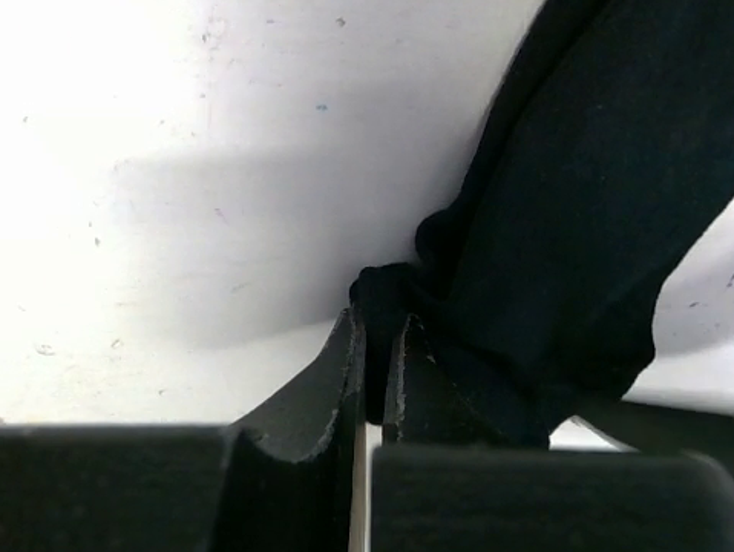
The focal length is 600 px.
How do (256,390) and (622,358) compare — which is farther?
(622,358)

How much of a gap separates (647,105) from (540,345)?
73mm

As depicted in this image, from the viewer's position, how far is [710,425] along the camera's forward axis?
15.0cm

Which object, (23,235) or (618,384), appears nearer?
(23,235)

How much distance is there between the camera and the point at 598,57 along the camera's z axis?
0.129 m

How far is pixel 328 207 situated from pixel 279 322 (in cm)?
3.4

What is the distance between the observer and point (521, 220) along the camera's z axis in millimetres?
148

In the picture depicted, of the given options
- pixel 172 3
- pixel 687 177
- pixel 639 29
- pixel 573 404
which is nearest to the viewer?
pixel 172 3

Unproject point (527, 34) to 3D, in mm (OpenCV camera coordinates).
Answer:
(34, -52, 124)

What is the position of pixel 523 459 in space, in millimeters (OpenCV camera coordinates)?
(9, 10, 33)

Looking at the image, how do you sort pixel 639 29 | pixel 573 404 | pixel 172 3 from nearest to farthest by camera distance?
1. pixel 172 3
2. pixel 639 29
3. pixel 573 404

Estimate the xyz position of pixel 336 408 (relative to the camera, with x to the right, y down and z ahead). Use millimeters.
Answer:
(-4, 19, 87)

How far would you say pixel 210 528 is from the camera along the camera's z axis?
0.035 meters

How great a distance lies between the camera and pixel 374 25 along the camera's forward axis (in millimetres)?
115

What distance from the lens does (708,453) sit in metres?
0.149

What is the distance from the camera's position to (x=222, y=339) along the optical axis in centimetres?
15.2

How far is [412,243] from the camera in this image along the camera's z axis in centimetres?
15.0

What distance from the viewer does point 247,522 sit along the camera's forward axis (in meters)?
0.042

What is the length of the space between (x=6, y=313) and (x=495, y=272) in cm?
11.2

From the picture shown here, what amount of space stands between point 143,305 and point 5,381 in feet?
0.117

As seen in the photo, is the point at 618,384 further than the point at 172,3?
Yes

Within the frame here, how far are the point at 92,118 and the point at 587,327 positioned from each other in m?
0.142

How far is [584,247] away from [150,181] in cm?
11.0
